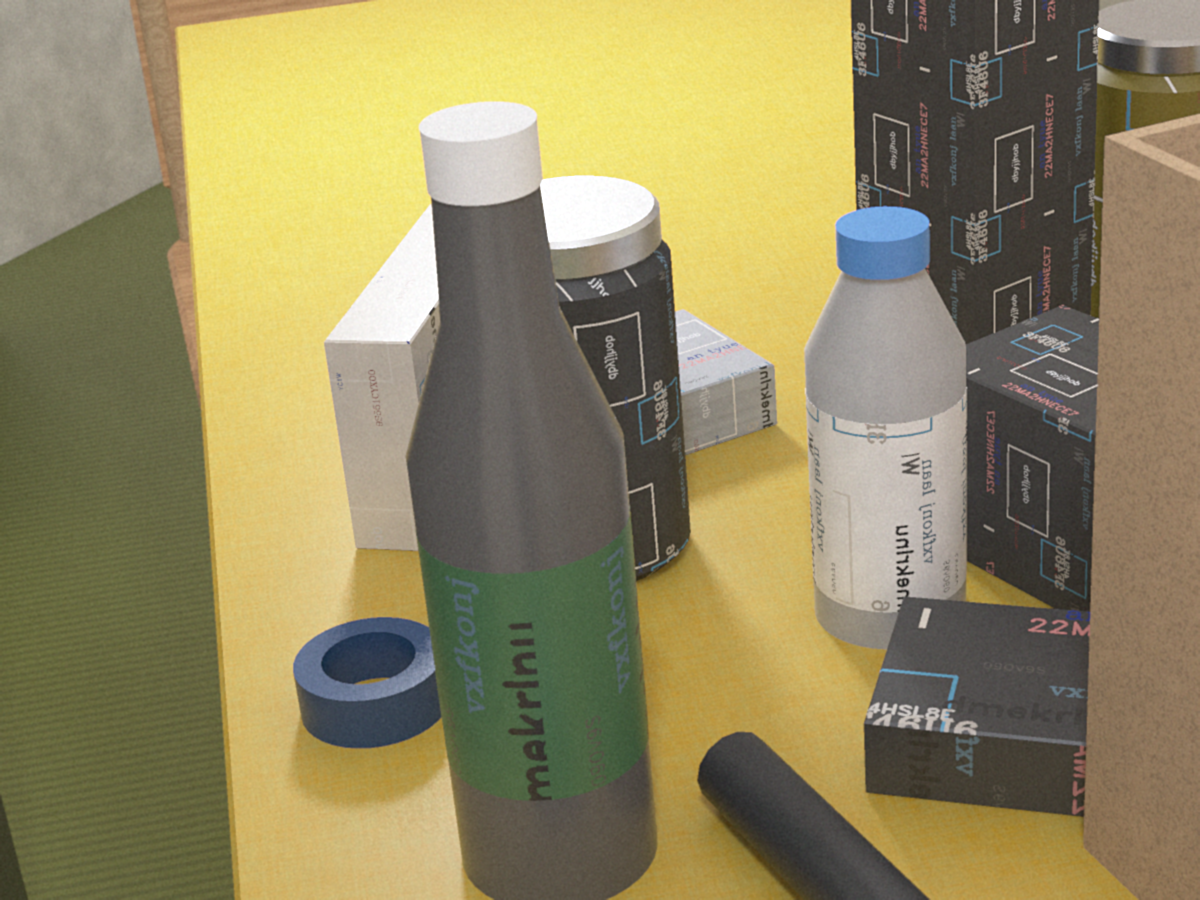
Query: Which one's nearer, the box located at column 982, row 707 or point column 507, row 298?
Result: Comparing the box located at column 982, row 707 and point column 507, row 298, the smaller distance from the camera belongs to point column 507, row 298.
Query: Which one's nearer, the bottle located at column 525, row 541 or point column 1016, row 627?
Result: Comparing the bottle located at column 525, row 541 and point column 1016, row 627, the smaller distance from the camera belongs to the bottle located at column 525, row 541.
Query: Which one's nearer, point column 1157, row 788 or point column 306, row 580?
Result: Comparing point column 1157, row 788 and point column 306, row 580, the smaller distance from the camera belongs to point column 1157, row 788.
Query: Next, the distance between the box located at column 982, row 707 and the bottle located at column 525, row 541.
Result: As the crow flies, the box located at column 982, row 707 to the bottle located at column 525, row 541 is 168 millimetres.
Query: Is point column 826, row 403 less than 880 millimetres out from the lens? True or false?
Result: True
